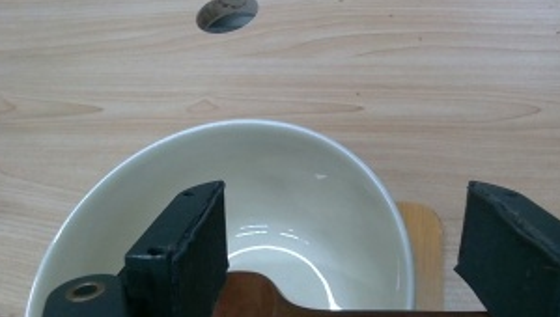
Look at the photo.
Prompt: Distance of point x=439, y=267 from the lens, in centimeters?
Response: 17.5 centimeters

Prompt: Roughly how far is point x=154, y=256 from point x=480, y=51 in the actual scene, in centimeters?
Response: 24.9 centimeters

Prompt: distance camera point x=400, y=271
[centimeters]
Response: 11.6 centimeters

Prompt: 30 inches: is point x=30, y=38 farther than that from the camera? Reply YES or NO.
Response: NO

